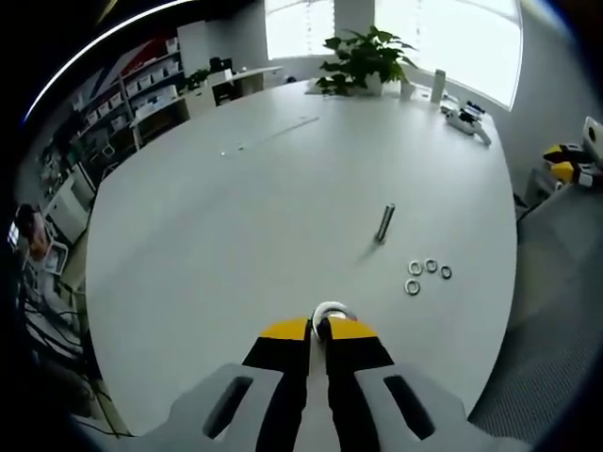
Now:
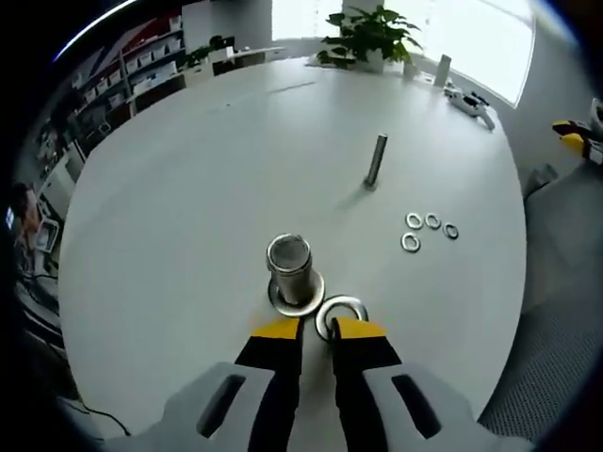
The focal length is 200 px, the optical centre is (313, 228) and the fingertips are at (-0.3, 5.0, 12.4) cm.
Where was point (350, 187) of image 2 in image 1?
[362, 244]
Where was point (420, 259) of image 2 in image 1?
[420, 301]
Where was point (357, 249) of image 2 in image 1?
[371, 296]
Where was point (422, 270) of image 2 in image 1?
[421, 311]
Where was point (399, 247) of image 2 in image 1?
[403, 291]
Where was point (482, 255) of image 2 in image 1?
[473, 289]
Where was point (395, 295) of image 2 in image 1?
[400, 329]
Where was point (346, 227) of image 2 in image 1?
[361, 280]
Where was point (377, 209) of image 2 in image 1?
[385, 262]
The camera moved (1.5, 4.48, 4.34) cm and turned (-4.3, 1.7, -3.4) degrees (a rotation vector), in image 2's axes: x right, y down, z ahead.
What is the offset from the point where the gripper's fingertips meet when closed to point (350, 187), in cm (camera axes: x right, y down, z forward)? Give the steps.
Same point in image 1: (362, 244)
Lens distortion: small
Without the rotation = (362, 244) rotated by (4.3, -1.7, 3.4) degrees = (355, 232)
Parallax in y = 232 - 187 = 45 px
Pixels from centre = 232 - 228 = 4 px
Depth = (focal length * move down - pixels from centre * move ahead) / parallax = (200 * 4.48 - 4 * 4.34) / 45 = (896 - 17.36) / 45 = 878.64 / 45 = 19.5 cm
Right of the camera = (x - centre x) * depth / focal length = (350 - 313) * 19.5 / 200 = 3.6 cm
Down from the camera = (y - centre y) * depth / focal length = (187 - 228) * 19.5 / 200 = -4.0 cm
Offset = (right, down, depth) - fingertips = (3.6, -4.0, 19.5) - (-0.3, 5.0, 12.4) = (3.9, -9.0, 7.1) cm
If I closed now, would that point be between the fingertips? no
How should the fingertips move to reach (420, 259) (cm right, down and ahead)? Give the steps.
Same point in image 1: (420, 301)
Lens distortion: too large to triangulate
Depth by eye ~ 15.0 cm
Right of the camera ~ 9.1 cm
Down from the camera ~ 2.6 cm
Offset = (right, down, depth) - fingertips = (9.1, 2.6, 15.0) - (-0.3, 5.0, 12.4) = (9.4, -2.4, 2.6) cm
If I closed now, would that point be between the fingertips? no
